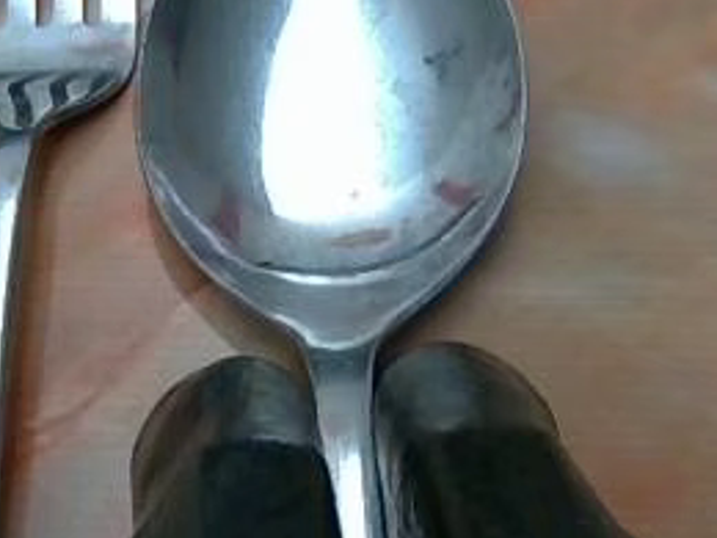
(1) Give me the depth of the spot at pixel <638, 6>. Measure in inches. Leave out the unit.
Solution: 5.8
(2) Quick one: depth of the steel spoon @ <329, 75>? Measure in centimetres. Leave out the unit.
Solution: 12.8
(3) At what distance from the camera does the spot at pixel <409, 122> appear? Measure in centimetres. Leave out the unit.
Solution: 12.8
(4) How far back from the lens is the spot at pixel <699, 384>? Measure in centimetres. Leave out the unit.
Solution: 11.4
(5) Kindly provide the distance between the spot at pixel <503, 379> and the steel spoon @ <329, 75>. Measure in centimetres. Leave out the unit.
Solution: 4.3
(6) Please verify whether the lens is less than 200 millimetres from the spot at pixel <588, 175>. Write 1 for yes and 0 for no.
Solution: 1
